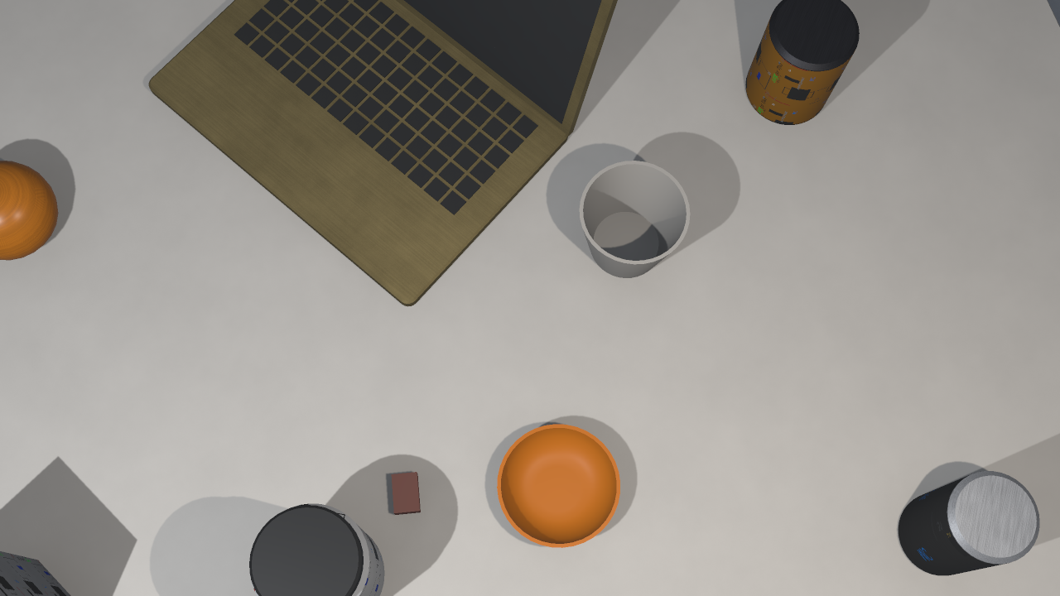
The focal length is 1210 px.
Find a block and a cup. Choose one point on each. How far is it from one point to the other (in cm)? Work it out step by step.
Block: at (406, 493), depth ≈ 96.6 cm
Cup: at (633, 217), depth ≈ 104.7 cm
Offset across the image ≈ 29.4 cm
Depth offset = 104.7 - 96.6 = 8.1 cm
Distance = √(offset across the image² + depth offset²) = √(29.4² + 8.1²) = 30.5 cm
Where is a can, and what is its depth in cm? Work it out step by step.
Location: (970, 525)
Edges: (958, 479), (978, 568)
Span in pixels = √((978 - 958)² + (568 - 479)²) = 91 px
Real span ≈ 6.5 cm
Depth = focal length × real span / span in pixels = 1210 × 6.5 / 91 = 86.4 cm
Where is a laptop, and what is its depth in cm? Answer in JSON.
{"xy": [390, 113], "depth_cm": 106.1}
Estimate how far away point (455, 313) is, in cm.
102.3
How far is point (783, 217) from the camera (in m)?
1.054
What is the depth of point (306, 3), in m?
1.092
